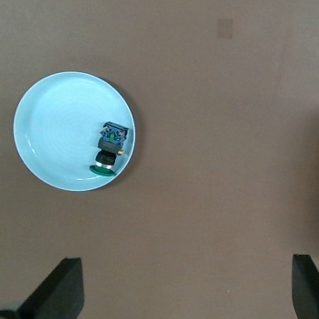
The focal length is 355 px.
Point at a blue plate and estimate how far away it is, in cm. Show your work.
Position in the image: (45, 133)
Endpoints: (13, 131), (135, 131)
Size in pixels = 135 - 13 = 122 px
Physical size ≈ 18.5 cm
Depth = focal length · physical size / size in pixels = 355 · 18.5 / 122 = 53.8 cm
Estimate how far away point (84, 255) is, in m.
0.585
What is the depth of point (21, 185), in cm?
56.6
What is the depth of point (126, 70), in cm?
54.3
